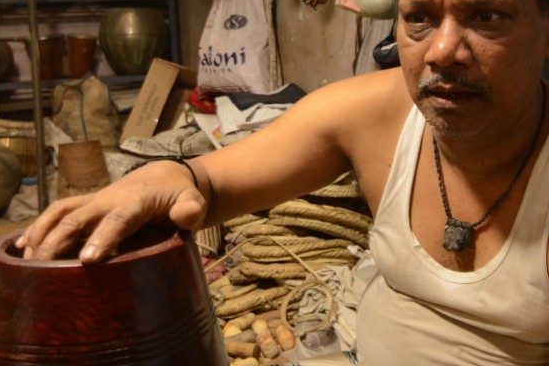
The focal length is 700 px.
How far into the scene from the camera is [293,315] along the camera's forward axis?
108 inches

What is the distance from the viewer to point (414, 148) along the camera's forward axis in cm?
148

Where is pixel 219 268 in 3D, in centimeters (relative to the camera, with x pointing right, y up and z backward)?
(-26, -40, -333)

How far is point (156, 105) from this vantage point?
17.4ft

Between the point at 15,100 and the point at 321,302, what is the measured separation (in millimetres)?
4279

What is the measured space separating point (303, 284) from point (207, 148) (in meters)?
1.43

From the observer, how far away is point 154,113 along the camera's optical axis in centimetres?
531

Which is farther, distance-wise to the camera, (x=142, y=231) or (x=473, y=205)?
(x=473, y=205)

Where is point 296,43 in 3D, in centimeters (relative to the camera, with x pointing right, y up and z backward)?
(13, 81, -406)

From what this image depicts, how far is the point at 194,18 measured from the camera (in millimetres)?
5852

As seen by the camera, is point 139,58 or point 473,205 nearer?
point 473,205

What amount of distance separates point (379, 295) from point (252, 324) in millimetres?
1278

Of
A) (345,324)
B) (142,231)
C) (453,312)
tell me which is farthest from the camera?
(345,324)

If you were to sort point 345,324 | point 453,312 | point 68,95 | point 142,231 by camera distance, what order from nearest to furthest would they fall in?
point 142,231 → point 453,312 → point 345,324 → point 68,95

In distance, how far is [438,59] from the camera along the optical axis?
1.22 m

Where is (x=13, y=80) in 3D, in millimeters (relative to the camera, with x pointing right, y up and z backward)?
(-2324, 909, -6053)

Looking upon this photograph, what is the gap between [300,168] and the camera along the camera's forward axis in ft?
5.29

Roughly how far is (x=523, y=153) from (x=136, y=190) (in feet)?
2.41

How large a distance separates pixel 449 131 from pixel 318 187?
0.50 meters

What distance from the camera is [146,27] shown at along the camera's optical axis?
5776 mm

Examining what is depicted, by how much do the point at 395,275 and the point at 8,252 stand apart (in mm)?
806

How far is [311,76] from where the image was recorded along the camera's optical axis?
3960mm
